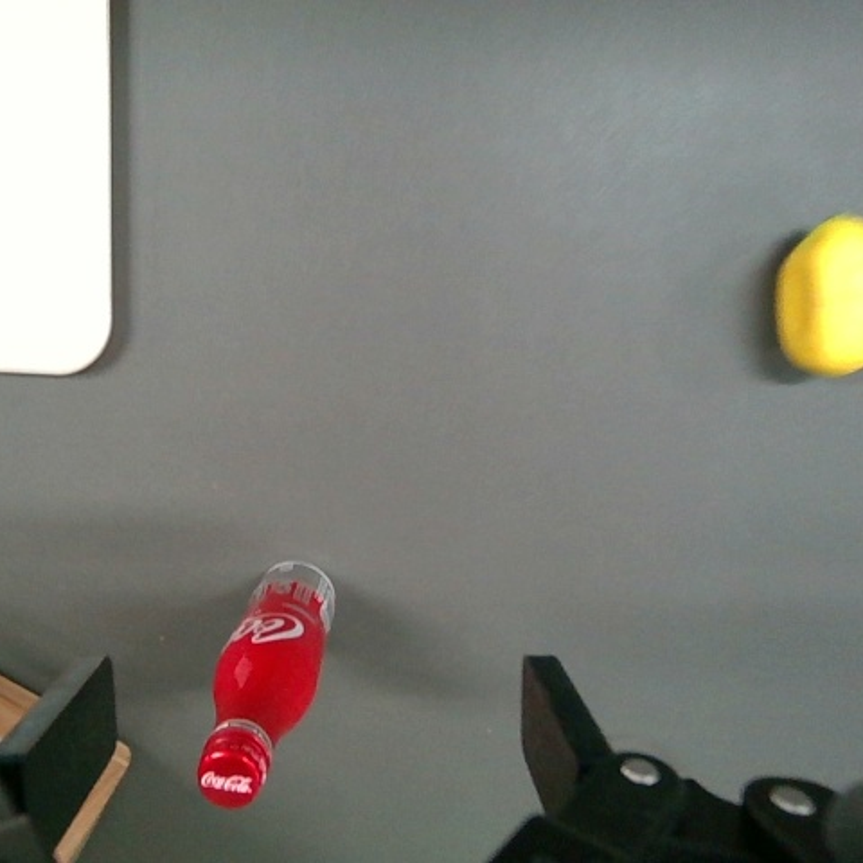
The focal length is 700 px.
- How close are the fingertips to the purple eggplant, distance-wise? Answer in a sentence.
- I don't see any purple eggplant in this image.
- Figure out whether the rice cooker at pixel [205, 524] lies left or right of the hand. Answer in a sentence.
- I can't tell, because I don't see any rice cooker.
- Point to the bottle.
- [265, 680]
